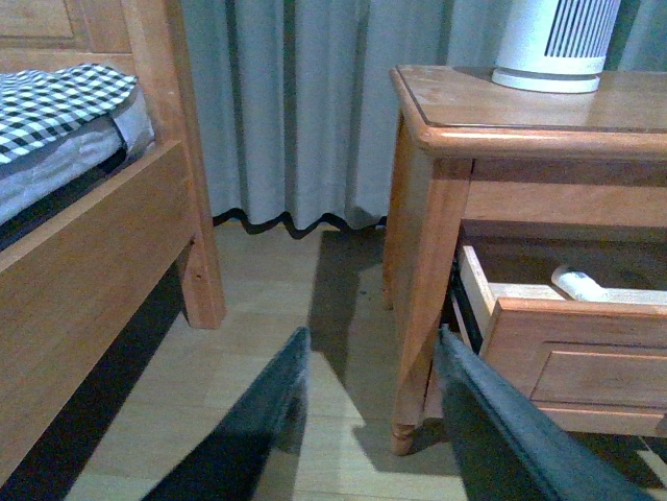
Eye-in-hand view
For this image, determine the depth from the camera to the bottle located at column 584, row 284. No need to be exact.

The distance from the camera to the bottle located at column 584, row 284 is 401 mm.

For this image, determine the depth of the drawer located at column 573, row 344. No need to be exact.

The distance from the camera to the drawer located at column 573, row 344 is 315 mm.

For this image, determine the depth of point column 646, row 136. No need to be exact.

The distance from the camera to point column 646, row 136 is 342 mm.

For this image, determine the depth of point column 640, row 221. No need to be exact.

The distance from the camera to point column 640, row 221 is 390 mm.

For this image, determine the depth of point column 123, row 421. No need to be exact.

The distance from the camera to point column 123, row 421 is 638 mm.

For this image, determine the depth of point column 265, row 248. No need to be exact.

The distance from the camera to point column 265, row 248 is 1110 mm.

